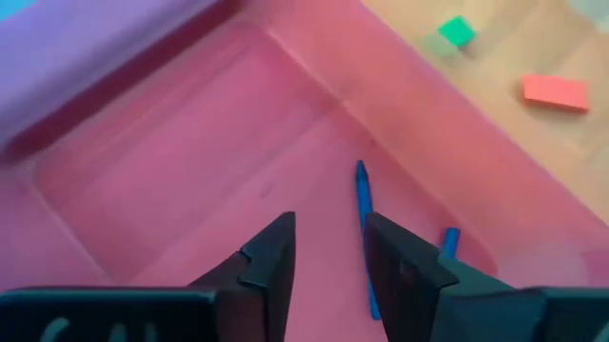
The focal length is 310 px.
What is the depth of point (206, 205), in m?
0.176
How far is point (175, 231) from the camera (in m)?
0.171
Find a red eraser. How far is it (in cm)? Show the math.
Position in the image: (550, 90)
Endpoints: (523, 85), (587, 98)
Span in the image = √((587 - 523)² + (98 - 85)²) = 65 px
Real span ≈ 4.3 cm
Distance from the camera = focal length × real span / span in the image = 310 × 4.3 / 65 = 20.5 cm
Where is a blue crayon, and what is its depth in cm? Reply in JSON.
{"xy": [363, 183], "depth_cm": 18.3}
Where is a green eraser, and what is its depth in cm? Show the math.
Position in the image: (455, 29)
Endpoints: (448, 22), (468, 42)
Span in the image = √((468 - 448)² + (42 - 22)²) = 28 px
Real span ≈ 2.0 cm
Distance from the camera = focal length × real span / span in the image = 310 × 2.0 / 28 = 22.1 cm
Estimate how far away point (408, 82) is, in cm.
14.8
